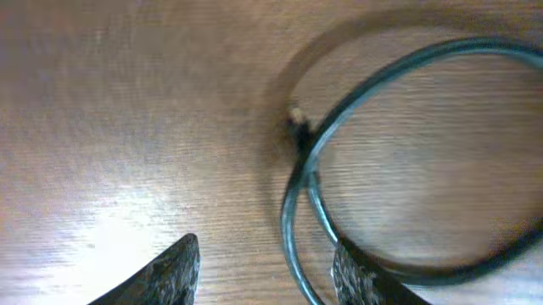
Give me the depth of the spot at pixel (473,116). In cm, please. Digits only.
11.0
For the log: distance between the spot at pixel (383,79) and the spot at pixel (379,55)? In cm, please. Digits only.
0.9
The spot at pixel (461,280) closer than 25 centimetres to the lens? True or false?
true
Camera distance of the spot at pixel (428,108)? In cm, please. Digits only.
11.0
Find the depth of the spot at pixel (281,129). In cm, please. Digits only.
11.6
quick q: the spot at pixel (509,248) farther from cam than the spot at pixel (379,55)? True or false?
true
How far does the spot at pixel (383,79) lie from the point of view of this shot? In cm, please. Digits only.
10.6
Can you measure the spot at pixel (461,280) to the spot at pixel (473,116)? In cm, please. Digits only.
8.1
